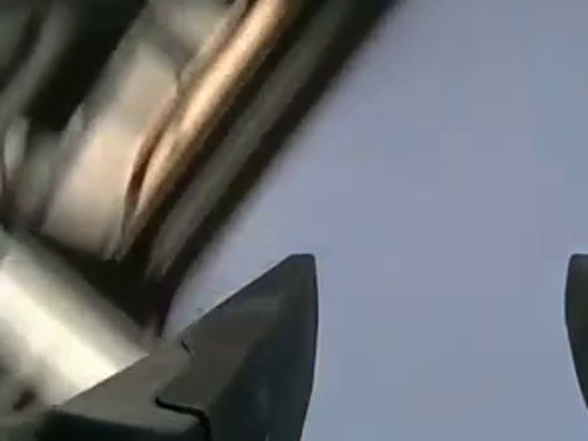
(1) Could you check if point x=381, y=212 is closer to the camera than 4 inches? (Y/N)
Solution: N
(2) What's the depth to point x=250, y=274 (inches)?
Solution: 12.7 inches
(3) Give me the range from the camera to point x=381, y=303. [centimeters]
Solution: 25.1 centimeters
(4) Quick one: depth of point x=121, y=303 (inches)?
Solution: 13.9 inches
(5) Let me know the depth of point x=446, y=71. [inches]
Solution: 10.9 inches
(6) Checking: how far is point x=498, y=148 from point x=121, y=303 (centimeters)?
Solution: 21.3 centimeters
